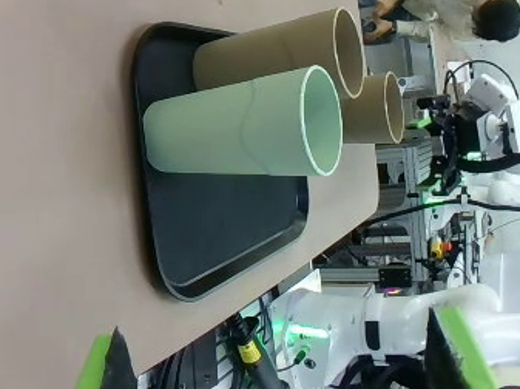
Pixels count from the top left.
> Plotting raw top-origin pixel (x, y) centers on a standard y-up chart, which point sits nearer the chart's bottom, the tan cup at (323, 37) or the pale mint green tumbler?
The tan cup
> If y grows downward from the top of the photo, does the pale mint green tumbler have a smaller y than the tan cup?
No
